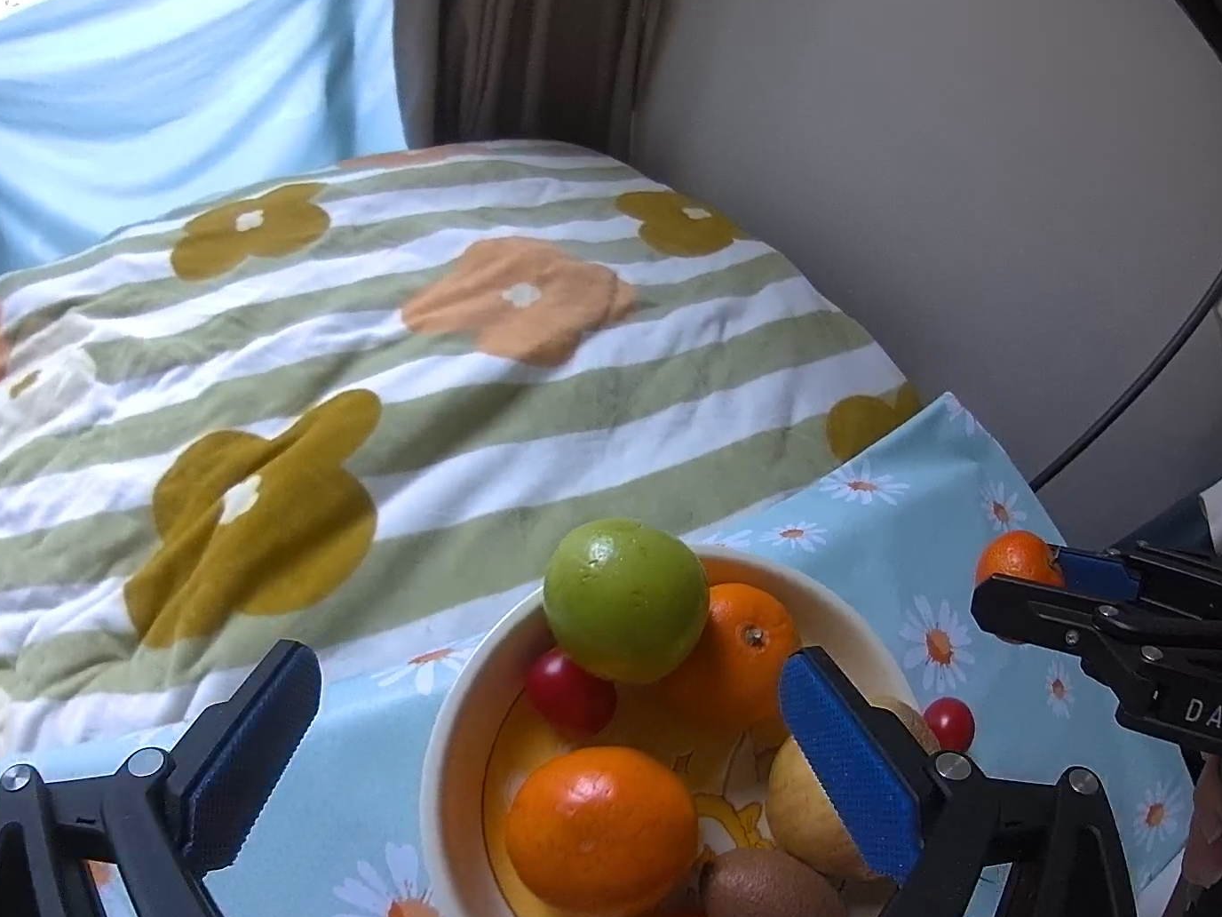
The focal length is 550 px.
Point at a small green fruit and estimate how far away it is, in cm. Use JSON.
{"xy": [627, 590], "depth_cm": 16.0}
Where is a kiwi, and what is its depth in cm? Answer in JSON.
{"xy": [770, 903], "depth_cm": 12.5}
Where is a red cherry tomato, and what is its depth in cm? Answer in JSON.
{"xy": [578, 702], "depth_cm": 18.4}
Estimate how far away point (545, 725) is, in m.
0.196
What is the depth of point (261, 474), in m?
0.443
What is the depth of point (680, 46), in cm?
88.3
